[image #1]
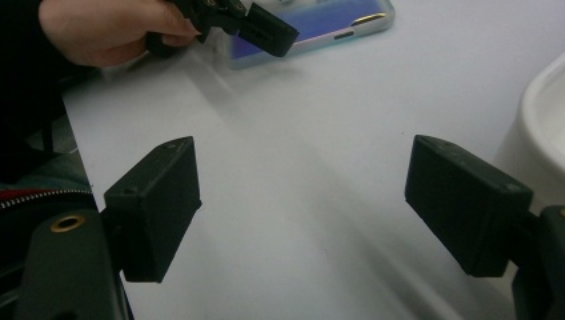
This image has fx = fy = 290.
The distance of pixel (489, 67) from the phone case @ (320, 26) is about 5.3 in.
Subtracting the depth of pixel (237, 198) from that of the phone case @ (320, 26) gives 2.9 in.
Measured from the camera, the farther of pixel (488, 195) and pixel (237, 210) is pixel (237, 210).
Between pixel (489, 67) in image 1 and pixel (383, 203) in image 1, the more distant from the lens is pixel (489, 67) in image 1.
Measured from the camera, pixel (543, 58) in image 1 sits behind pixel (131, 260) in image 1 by 4.4 in.
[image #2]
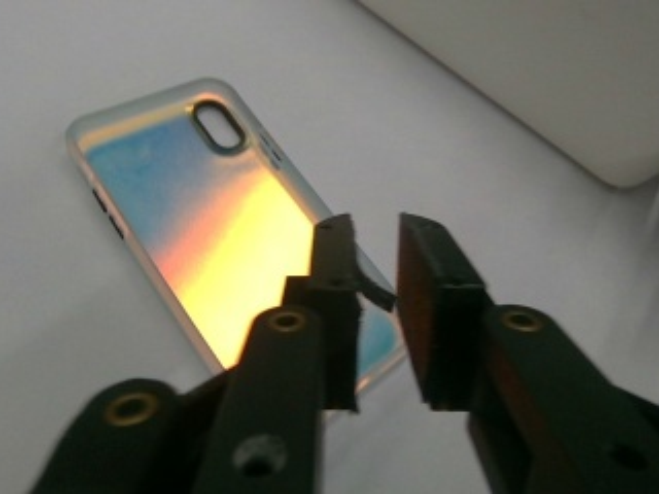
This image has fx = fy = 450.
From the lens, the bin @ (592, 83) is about 8.8 in away.
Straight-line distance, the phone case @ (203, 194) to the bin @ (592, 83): 7.8 in.
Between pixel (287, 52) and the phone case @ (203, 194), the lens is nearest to the phone case @ (203, 194).
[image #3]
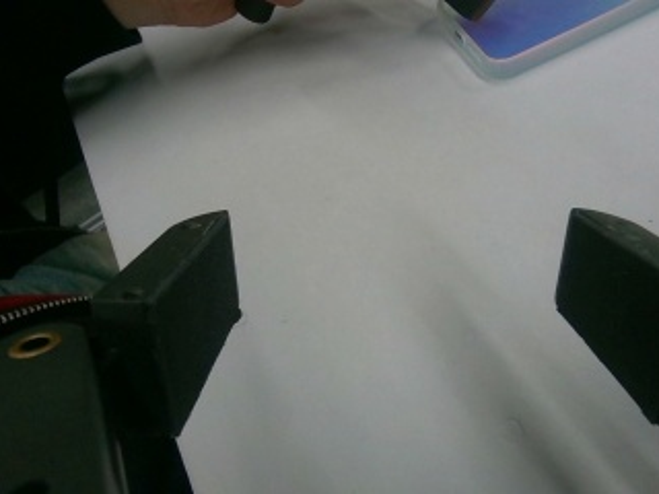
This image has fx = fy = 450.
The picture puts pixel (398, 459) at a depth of 5.5 in.
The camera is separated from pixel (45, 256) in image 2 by 6.1 in.
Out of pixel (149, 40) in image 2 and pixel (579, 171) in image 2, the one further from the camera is pixel (579, 171) in image 2.
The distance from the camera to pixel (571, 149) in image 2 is 9.8 in.
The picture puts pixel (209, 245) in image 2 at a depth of 6.8 in.
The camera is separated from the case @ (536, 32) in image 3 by 8.6 in.
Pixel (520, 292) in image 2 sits 8.0 in from the camera.
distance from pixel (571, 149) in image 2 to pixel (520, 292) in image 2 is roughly 4.0 in
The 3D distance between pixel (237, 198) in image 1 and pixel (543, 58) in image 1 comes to 8.4 in.
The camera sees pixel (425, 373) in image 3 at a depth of 6.0 in.
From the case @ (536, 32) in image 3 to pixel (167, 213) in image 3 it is 8.3 in.
